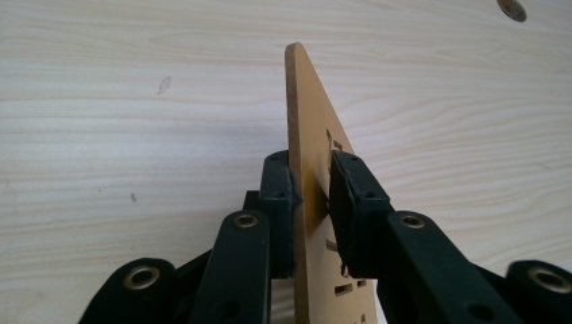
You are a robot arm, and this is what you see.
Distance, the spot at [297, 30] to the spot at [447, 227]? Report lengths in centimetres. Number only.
20.9

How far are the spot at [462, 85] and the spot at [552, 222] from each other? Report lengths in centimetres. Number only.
15.4

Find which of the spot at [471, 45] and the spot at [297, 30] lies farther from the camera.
spot at [471, 45]

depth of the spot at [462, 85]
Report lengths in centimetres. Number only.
30.4

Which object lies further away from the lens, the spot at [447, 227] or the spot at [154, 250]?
spot at [447, 227]

